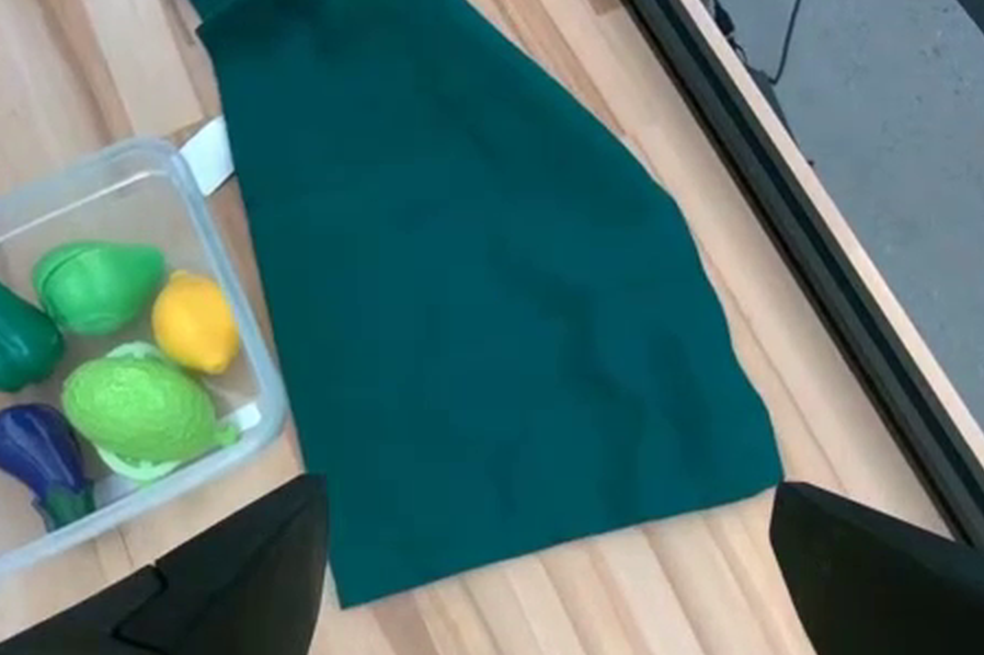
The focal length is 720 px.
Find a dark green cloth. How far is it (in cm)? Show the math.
Position in the image: (485, 296)
Endpoints: (269, 298), (670, 198)
Apparent span = √((670 - 269)² + (298 - 198)²) = 413 px
Actual span ≈ 22.2 cm
Distance = focal length · actual span / apparent span = 720 · 22.2 / 413 = 38.7 cm
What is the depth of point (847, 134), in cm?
131.4
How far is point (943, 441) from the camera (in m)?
0.339
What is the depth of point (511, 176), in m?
0.389
